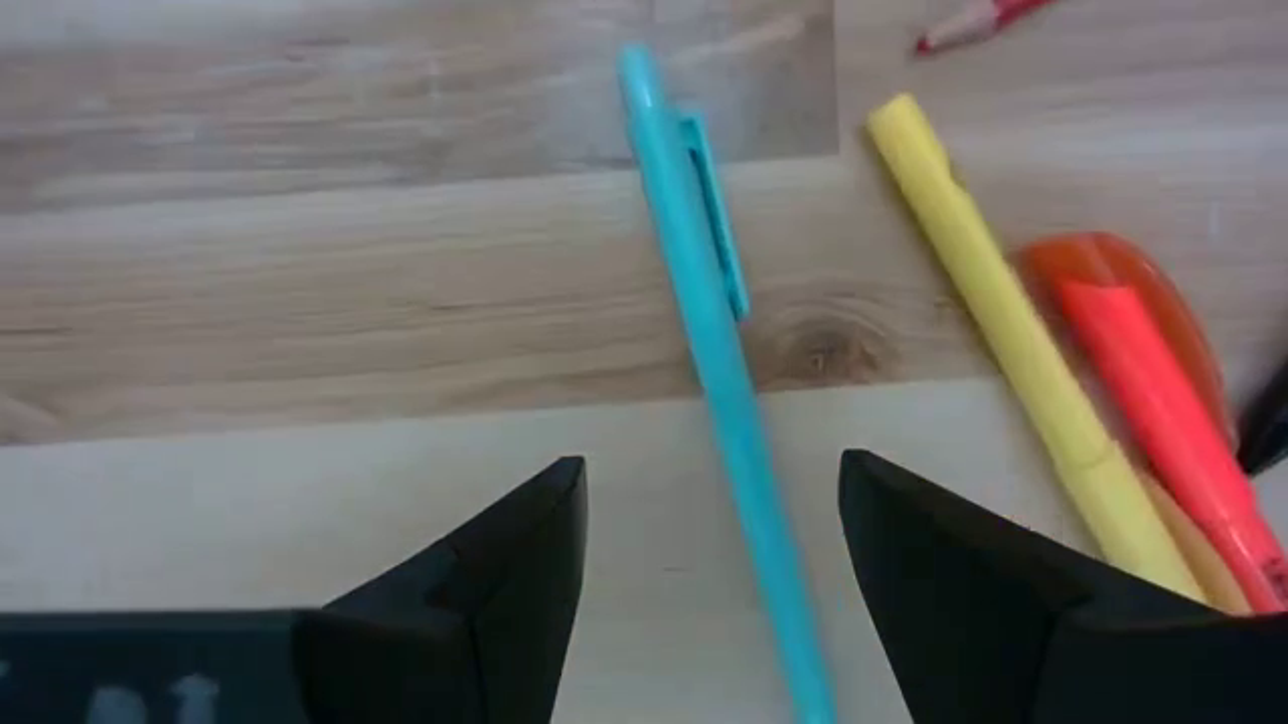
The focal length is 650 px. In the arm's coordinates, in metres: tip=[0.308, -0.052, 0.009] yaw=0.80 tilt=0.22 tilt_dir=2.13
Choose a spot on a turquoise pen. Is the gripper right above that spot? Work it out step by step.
Turquoise pen: pixel (717, 383)
Where the gripper would land: (698, 454)
Offset right in the image ~ 0.004 m
Offset up in the image ~ 0.015 m
Image right, in the arm's axes = (cos(yaw), sin(yaw)) = (cos(0.80), sin(0.80)) = (0.697, 0.717)
Image up, in the arm's axes = (-sin(yaw), cos(yaw)) = (-0.717, 0.697)
Move = offset right * image right + offset up * image up = 0.004 * (0.697, 0.717) + 0.015 * (-0.717, 0.697) = (-0.008, 0.013) m
New position = tip + move = (0.308, -0.052) + (-0.008, 0.013) = (0.300, -0.039) m
Distance to move = sqrt((-0.008)**2 + 0.013**2) = 0.015 m
Lined up (within 0.02 m)? 0.015 < 0.02, so yes
